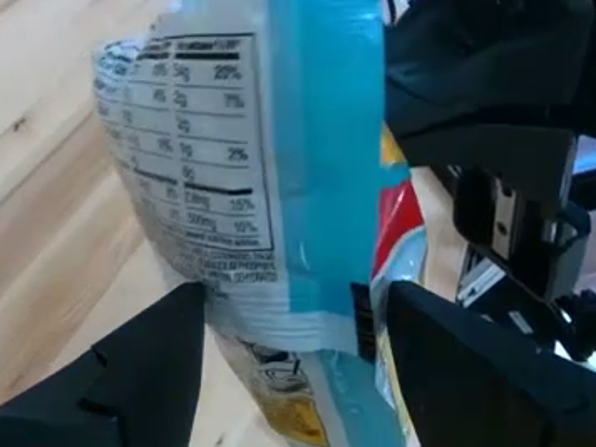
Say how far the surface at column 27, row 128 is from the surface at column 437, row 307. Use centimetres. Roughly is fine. About 29 cm
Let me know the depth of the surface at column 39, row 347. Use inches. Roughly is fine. About 11 in
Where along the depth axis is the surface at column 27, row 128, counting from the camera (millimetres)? About 306 mm
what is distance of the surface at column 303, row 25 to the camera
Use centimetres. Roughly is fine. About 8 cm
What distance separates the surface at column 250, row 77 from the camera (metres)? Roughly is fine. About 0.08 m
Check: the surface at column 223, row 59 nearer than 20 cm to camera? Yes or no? Yes
